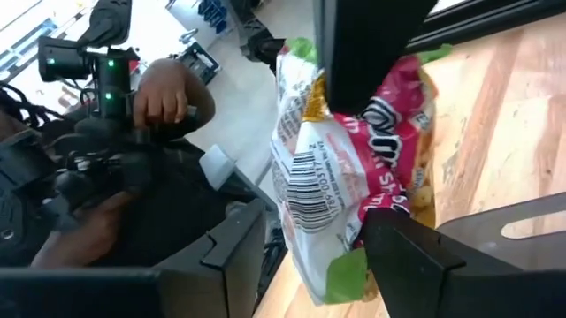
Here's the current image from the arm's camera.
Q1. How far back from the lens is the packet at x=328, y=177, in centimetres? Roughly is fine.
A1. 9

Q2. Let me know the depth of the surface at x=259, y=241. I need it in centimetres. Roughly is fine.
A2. 9

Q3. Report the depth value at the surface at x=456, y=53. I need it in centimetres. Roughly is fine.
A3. 37

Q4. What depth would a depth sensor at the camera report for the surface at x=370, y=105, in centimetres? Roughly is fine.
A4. 9

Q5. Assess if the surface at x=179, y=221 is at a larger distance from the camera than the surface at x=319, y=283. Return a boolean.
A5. true

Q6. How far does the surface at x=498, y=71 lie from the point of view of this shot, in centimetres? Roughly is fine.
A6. 31

